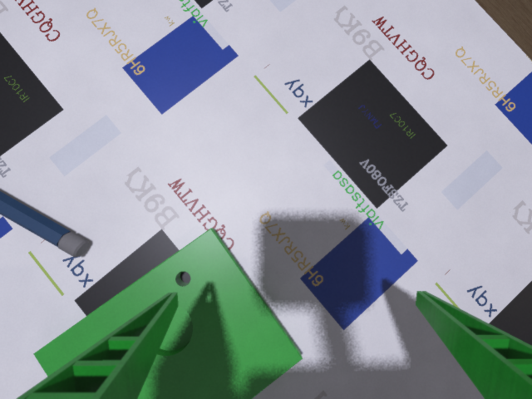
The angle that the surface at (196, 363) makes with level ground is 0°.
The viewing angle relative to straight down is 7°.
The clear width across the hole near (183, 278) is 0.8 cm.
